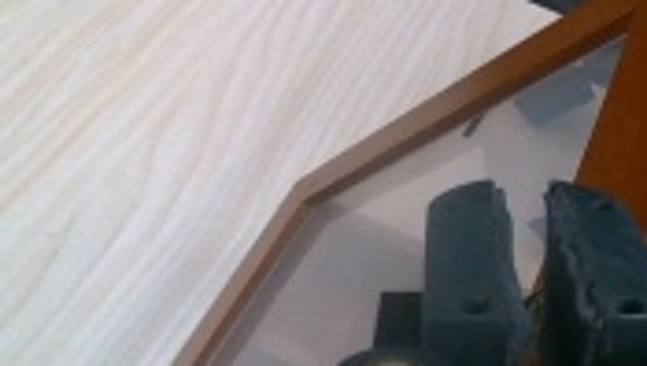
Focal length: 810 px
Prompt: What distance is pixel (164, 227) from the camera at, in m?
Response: Roughly 0.376 m from the viewpoint.

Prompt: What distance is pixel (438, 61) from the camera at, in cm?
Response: Close to 46.9 cm.

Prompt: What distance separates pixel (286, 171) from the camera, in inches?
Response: Looks like 16.0 in.

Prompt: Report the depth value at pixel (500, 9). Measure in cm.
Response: Depth: 50.7 cm.

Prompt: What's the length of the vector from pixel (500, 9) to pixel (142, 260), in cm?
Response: My estimate is 27.9 cm.

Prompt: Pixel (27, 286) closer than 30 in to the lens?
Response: yes

